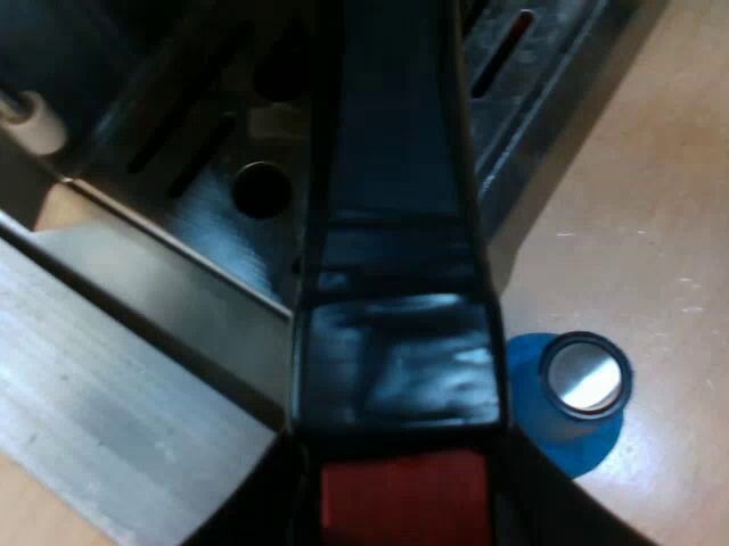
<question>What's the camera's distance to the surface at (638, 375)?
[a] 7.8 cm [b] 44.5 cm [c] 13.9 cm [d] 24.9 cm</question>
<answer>[d]</answer>
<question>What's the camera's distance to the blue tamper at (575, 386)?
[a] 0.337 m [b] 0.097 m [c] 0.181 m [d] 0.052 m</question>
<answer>[c]</answer>
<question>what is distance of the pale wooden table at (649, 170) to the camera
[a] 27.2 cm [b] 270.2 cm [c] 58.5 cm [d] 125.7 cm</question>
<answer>[a]</answer>
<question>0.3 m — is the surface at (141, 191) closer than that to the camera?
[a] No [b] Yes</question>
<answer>[b]</answer>
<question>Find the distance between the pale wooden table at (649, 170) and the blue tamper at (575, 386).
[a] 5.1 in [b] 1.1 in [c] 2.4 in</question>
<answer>[a]</answer>
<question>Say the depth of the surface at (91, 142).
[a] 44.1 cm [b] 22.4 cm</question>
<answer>[b]</answer>
